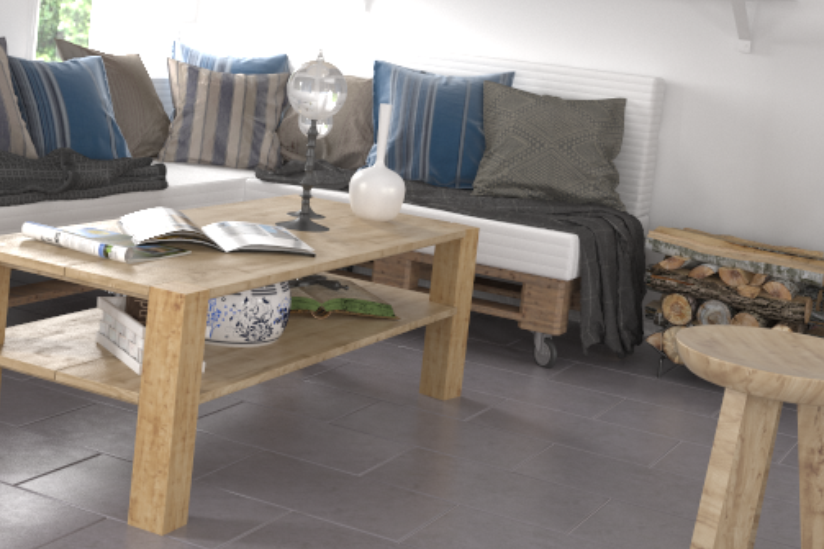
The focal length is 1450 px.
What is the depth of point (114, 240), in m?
3.20
